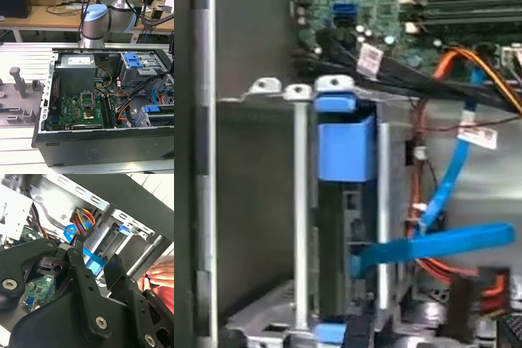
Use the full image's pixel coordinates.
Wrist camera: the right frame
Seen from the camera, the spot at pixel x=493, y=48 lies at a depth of 33.8 cm.
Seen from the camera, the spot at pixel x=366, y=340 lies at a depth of 13.6 cm.
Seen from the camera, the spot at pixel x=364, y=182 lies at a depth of 24.2 cm.
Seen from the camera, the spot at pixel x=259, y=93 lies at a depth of 24.9 cm.
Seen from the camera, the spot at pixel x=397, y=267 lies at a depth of 28.6 cm.
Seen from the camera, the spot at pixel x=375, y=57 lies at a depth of 29.7 cm.
